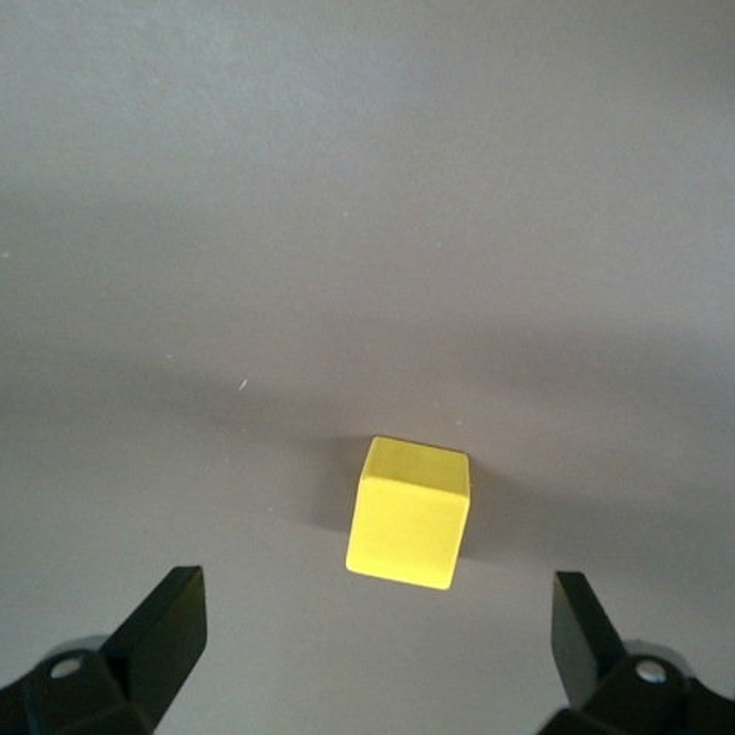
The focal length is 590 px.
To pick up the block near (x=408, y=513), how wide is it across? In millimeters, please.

Looks like 51 mm.

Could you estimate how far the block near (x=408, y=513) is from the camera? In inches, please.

Somewhere near 10.3 in.

